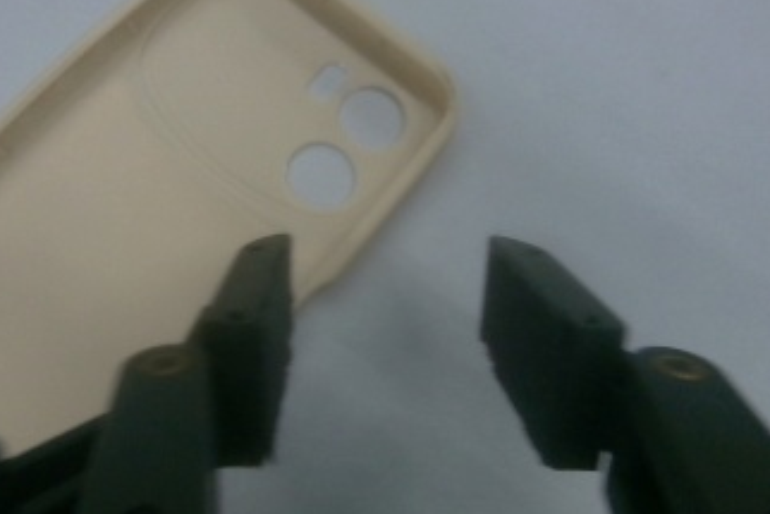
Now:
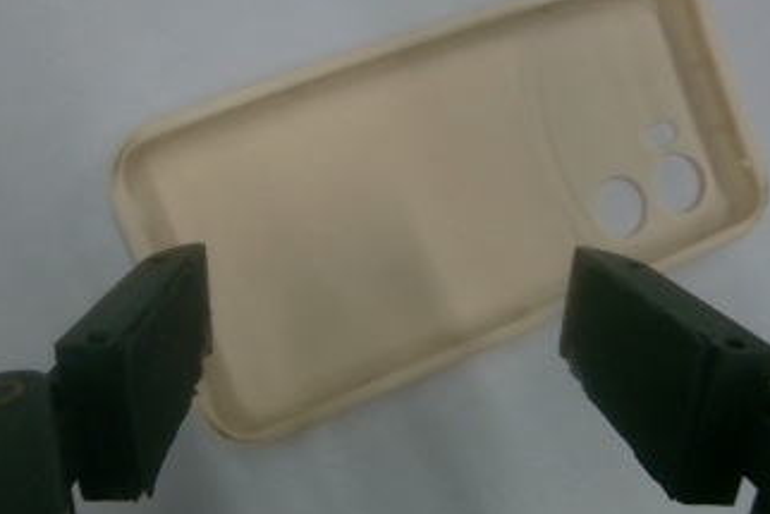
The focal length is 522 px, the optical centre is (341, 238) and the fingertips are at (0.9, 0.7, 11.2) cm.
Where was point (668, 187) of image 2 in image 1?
[366, 127]
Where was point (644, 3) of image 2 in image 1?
out of view
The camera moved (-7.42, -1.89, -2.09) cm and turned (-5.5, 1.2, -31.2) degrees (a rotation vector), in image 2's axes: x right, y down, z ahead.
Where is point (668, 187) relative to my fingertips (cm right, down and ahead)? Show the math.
Same point in image 1: (366, 127)
Lens distortion: small
Corrected for the turn = (366, 127) rotated by (5.5, -1.2, 31.2) degrees = (425, 103)
Shift in x = 425 - 668 = -243 px
Pixels from centre = 425 - 341 = 84 px
Depth = (focal length · move right - pixels from centre · move ahead) / shift = (522 · (-7.42) - 84 · (-2.09)) / (-243) = (-3873.24 - (-175.56)) / (-243) = -3697.68 / (-243) = 15.2 cm
Right of the camera = (x - centre x) · depth / focal length = (668 - 341) · 15.2 / 522 = 9.5 cm
Down from the camera = (y - centre y) · depth / focal length = (187 - 238) · 15.2 / 522 = -1.5 cm
Offset = (right, down, depth) - fingertips = (9.5, -1.5, 15.2) - (0.9, 0.7, 11.2) = (8.6, -2.2, 4.0) cm
Between the fingers? no
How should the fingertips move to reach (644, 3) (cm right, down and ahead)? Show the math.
Same point in image 1: out of view, so can't triangulate
Estimated depth ≈ 15.4 cm
Right of the camera ≈ 9.1 cm
Down from the camera ≈ -7.0 cm
Offset = (right, down, depth) - fingertips = (9.1, -7.0, 15.4) - (0.9, 0.7, 11.2) = (8.2, -7.7, 4.2) cm
Between the fingers? no
